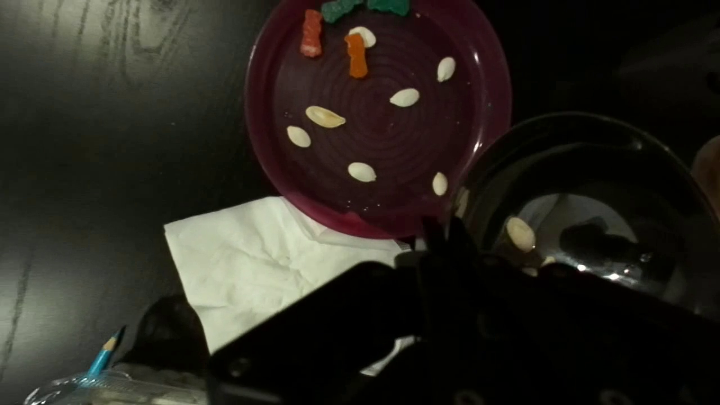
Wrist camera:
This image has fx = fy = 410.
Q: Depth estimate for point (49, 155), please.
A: Roughly 10.6 inches.
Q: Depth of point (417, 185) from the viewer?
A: The camera is 12.4 inches from point (417, 185).
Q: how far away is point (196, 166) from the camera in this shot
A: Roughly 11.3 inches.
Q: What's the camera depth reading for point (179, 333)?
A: Point (179, 333) sits about 11.8 inches away.
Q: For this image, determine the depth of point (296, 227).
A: It's 11.8 inches away.
